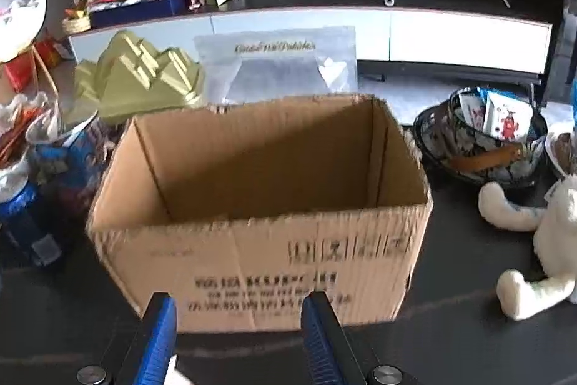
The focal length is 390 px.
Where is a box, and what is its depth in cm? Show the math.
Location: (300, 167)
Edge pixels: (249, 105), (269, 330)
Span in pixels = sqrt((269 - 249)^2 + (330 - 105)^2) = 226 px
Real span: about 20.2 cm
Depth = focal length * real span / span in pixels = 390 * 20.2 / 226 = 34.9 cm
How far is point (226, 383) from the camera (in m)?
0.306
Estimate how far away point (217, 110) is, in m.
0.346
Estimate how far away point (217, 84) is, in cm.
48.9
